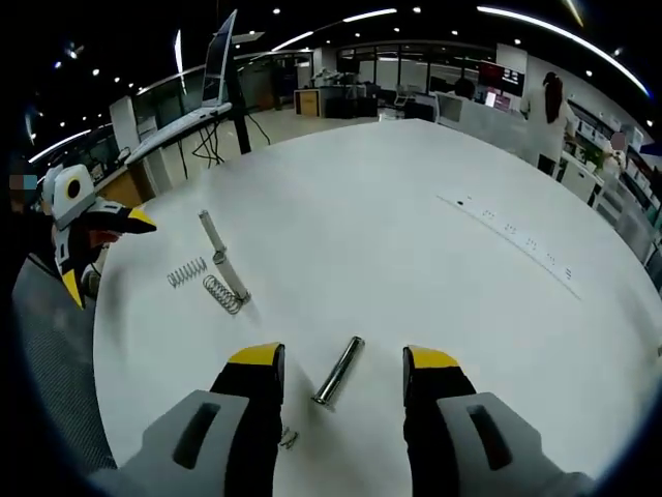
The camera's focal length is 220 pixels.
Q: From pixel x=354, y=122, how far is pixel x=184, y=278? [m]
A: Around 4.451 m.
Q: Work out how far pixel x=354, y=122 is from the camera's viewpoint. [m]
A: 3.784 m from the camera.
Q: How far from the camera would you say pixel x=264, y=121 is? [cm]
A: 434.0 cm or so.
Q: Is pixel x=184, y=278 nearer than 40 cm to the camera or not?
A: yes
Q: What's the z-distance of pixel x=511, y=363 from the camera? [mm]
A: The camera is 132 mm from pixel x=511, y=363.
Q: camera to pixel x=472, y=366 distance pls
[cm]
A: About 13.9 cm.
